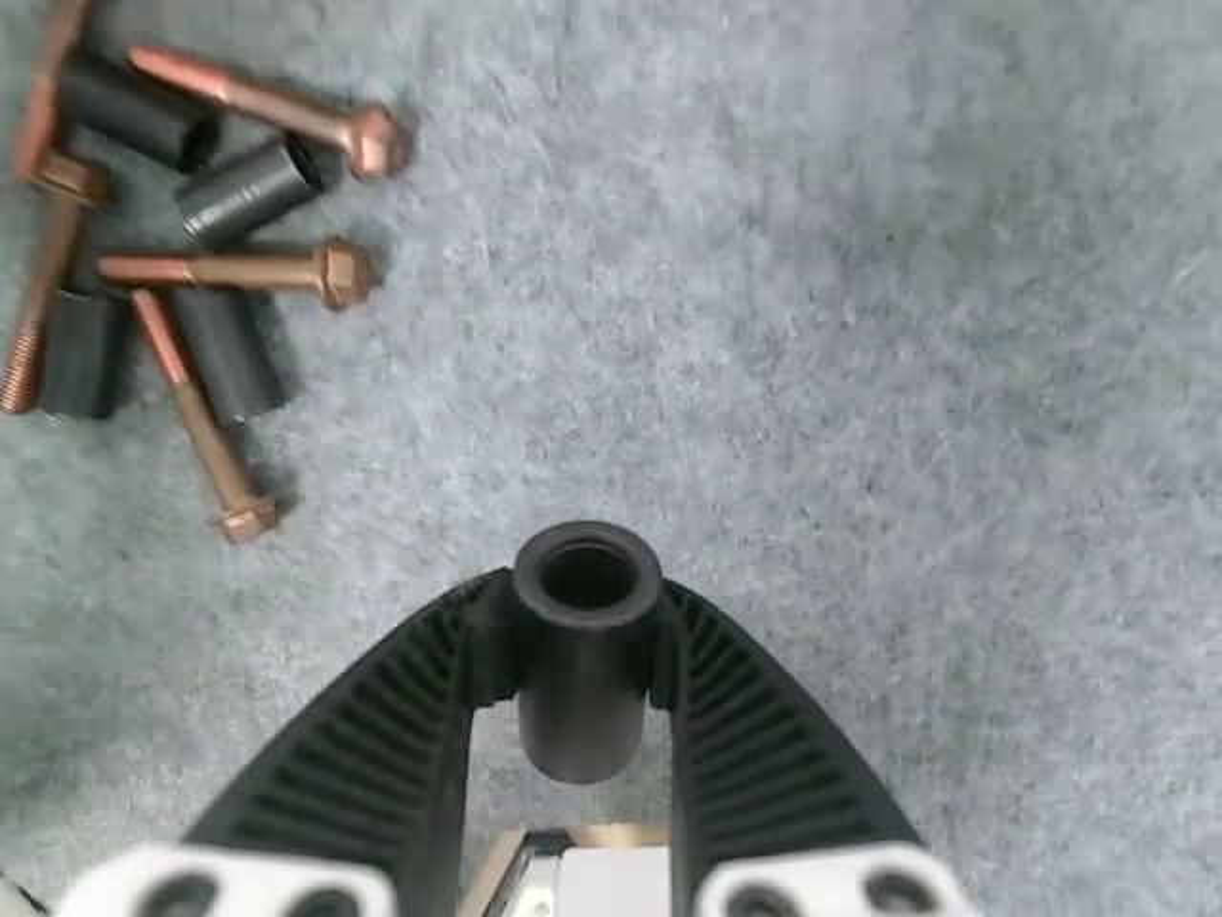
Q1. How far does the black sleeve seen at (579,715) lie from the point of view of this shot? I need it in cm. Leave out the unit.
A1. 12.4

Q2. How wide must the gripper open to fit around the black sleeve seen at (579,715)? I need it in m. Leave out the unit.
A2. 0.018

